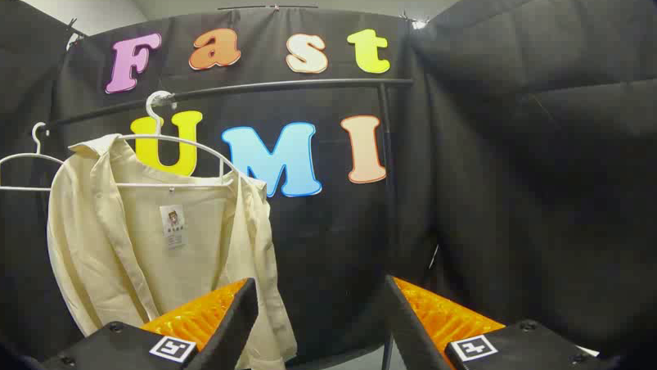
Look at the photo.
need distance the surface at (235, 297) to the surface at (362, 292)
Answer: 1156 millimeters
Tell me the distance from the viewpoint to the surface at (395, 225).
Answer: 1115 millimeters
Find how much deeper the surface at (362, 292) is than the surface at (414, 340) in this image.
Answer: 1047 millimeters
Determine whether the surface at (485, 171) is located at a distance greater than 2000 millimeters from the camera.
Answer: No
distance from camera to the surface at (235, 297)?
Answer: 121 millimeters
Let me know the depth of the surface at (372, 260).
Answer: 1126 millimeters
